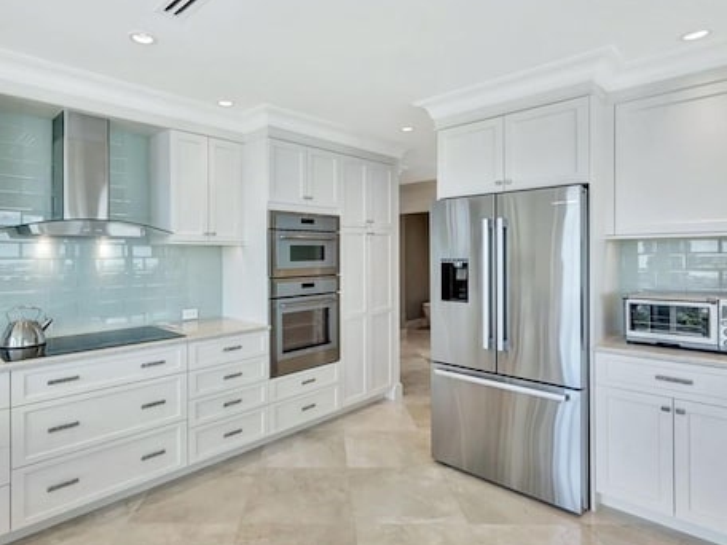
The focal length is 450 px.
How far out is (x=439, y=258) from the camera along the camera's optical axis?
10.5 feet

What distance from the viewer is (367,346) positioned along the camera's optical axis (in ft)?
14.2

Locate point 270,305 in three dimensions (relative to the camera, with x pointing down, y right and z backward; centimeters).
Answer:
(25, -73, -345)

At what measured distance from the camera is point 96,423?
2.44m

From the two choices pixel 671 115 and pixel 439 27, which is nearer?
pixel 439 27

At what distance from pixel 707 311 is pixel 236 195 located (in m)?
3.06

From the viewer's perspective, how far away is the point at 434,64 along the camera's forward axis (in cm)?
266

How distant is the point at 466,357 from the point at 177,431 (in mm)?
1944

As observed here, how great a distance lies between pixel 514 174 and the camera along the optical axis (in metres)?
2.95

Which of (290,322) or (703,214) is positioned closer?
(703,214)

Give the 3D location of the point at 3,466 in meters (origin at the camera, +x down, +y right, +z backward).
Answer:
(0.96, -1.79, -2.09)

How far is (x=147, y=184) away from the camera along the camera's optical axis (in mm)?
3302

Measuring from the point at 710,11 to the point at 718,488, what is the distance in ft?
7.39

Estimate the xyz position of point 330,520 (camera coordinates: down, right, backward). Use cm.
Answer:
(139, -19, -255)

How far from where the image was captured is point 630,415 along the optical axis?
8.69ft

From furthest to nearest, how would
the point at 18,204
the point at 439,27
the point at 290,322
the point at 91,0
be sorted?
1. the point at 290,322
2. the point at 18,204
3. the point at 439,27
4. the point at 91,0

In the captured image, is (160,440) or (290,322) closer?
(160,440)

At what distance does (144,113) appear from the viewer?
295cm

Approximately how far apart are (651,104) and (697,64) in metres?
0.26

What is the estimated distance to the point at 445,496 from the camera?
2867mm

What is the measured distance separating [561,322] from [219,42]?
2428 mm

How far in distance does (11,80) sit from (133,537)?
2586 millimetres

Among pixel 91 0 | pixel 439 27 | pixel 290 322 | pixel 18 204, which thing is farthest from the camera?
pixel 290 322
